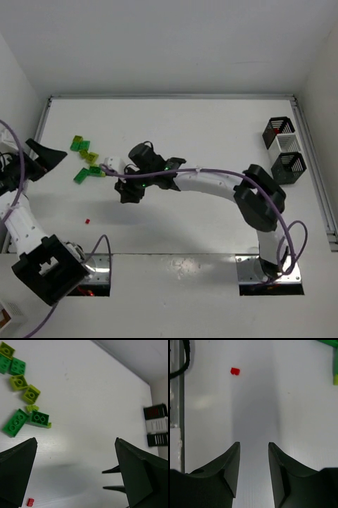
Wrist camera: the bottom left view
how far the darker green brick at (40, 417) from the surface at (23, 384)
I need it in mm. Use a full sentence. Measured in 3D, the distance from the darker green brick at (40, 417) to the surface at (23, 384) is 92 millimetres.
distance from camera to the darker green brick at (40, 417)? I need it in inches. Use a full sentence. The depth of the darker green brick at (40, 417) is 13.8 inches.
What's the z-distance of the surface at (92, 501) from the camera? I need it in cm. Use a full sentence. Looking through the camera, the surface at (92, 501) is about 44.6 centimetres away.
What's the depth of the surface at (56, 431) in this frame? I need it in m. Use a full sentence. From the lens, the surface at (56, 431) is about 0.396 metres away.
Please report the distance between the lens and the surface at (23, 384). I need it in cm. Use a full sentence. Seen from the camera, the surface at (23, 384) lies at a depth of 33.8 centimetres.
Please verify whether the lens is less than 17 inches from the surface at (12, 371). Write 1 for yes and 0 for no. 1
